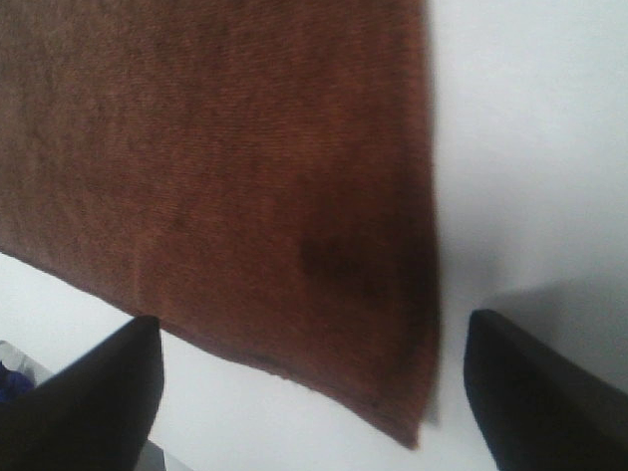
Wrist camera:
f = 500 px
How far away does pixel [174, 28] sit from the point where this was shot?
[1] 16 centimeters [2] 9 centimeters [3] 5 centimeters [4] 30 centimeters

[1] 16 centimeters

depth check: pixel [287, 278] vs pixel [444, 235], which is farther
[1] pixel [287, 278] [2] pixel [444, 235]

[1] pixel [287, 278]

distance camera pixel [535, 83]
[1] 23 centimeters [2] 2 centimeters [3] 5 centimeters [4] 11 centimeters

[4] 11 centimeters

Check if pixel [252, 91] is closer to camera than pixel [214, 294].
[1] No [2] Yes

[2] Yes

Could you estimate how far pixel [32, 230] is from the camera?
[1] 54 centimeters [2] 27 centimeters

[2] 27 centimeters

